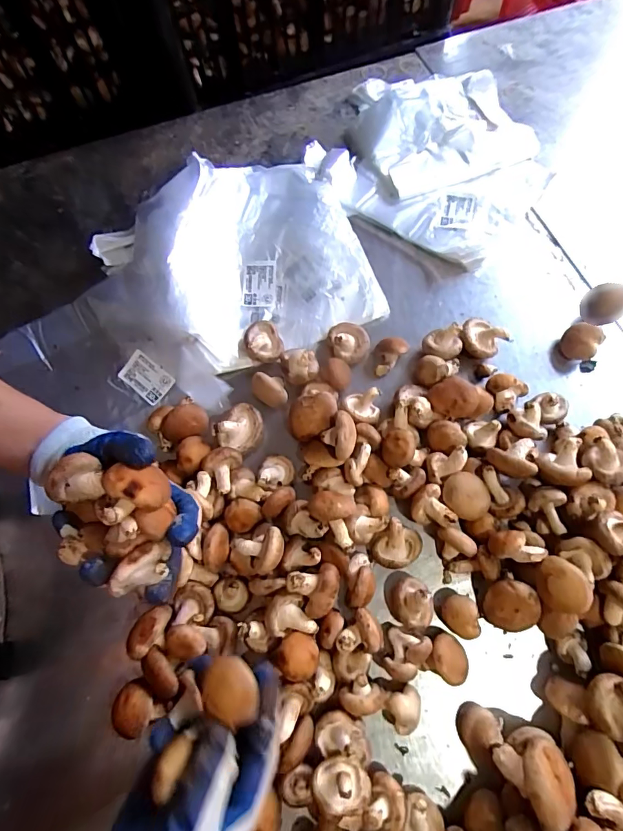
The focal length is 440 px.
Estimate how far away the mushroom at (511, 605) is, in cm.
40.7
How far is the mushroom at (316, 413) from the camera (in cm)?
47.0
